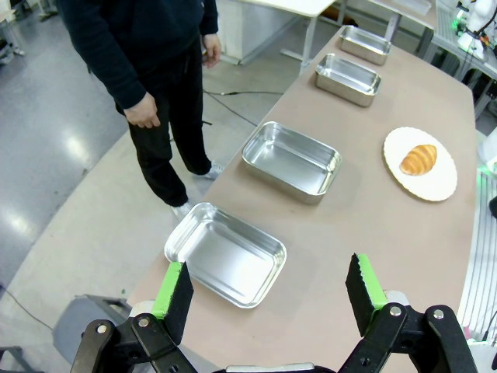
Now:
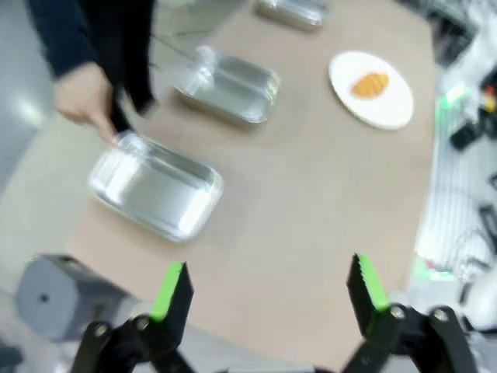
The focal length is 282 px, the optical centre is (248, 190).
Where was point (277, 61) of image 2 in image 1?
[334, 135]
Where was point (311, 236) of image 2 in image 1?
hidden
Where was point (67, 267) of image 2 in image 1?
[108, 308]
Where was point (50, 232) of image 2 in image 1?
[91, 272]
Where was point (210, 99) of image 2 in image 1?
[274, 172]
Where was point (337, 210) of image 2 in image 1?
[386, 281]
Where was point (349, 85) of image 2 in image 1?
[401, 161]
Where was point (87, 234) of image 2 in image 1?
[150, 289]
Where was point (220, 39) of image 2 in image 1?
[282, 111]
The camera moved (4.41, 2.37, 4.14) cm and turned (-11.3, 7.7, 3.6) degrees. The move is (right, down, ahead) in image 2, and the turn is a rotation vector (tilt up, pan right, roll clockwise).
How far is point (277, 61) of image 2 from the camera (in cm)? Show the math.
Match in image 1: (334, 135)
Lens distortion: too large to triangulate
Estimated depth ≈ 60.1 cm
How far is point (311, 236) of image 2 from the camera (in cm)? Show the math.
Match in image 1: hidden, so can't triangulate
Estimated depth ≈ 47.0 cm
